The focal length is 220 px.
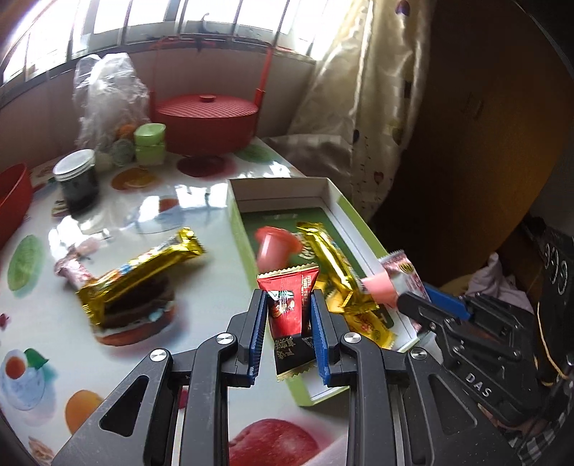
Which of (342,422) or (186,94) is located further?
(186,94)

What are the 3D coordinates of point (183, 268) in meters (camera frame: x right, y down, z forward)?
(-0.100, 0.027, 0.199)

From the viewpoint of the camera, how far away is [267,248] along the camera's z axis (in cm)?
19.9

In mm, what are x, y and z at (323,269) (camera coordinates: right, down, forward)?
(39, 30, 224)

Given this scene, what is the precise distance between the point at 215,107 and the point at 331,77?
0.429m

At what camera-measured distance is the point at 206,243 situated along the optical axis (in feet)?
0.743

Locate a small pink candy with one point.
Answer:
(72, 269)

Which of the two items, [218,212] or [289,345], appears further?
[218,212]

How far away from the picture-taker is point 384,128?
0.532 m

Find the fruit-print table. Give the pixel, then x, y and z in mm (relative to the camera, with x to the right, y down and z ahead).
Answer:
[201, 286], at (-78, 43, 192)

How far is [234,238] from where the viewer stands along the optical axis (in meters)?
0.240

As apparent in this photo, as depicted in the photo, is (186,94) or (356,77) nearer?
(186,94)

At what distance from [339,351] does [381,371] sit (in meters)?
0.019

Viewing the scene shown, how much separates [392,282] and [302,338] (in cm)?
9.4

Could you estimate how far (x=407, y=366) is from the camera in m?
0.061

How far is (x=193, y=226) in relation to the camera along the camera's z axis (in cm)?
23.7

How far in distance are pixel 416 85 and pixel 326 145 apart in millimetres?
339

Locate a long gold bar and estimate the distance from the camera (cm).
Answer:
[140,269], 16.2 cm

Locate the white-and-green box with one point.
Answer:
(236,222)

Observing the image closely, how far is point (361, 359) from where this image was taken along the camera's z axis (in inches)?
2.59

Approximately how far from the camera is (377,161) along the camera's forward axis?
58.3cm
